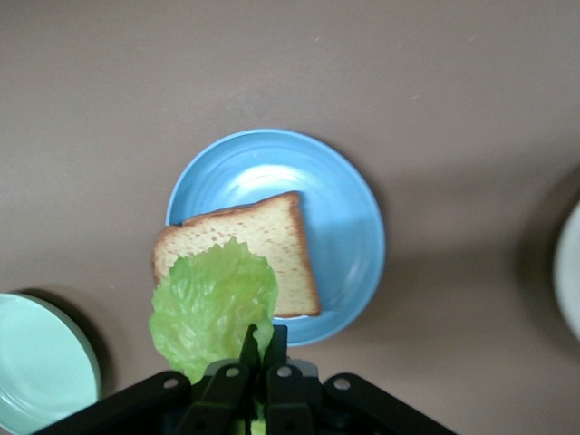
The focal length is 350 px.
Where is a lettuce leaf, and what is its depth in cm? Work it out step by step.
Location: (216, 292)
Edges: (151, 333), (276, 286)
Span in pixels = √((276 - 151)² + (333 - 286)²) = 134 px
Physical span ≈ 6.3 cm
Distance from the camera = focal length · physical span / span in pixels = 350 · 6.3 / 134 = 16.5 cm
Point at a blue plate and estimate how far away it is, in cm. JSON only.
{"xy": [252, 165], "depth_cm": 31.9}
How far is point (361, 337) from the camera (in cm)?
34.3
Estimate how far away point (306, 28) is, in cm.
29.3
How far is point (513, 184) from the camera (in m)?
0.282
